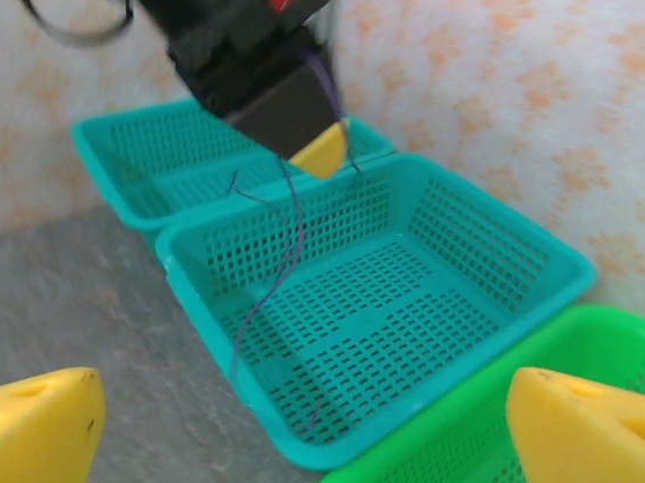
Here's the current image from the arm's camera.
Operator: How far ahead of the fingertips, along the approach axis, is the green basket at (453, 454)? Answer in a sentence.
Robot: It's 155 mm.
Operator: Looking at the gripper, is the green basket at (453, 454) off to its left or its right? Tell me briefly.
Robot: My answer: right.
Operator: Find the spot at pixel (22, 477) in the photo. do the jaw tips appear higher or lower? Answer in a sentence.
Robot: The jaw tips are higher in the photo.
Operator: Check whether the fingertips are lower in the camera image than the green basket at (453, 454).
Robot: No.
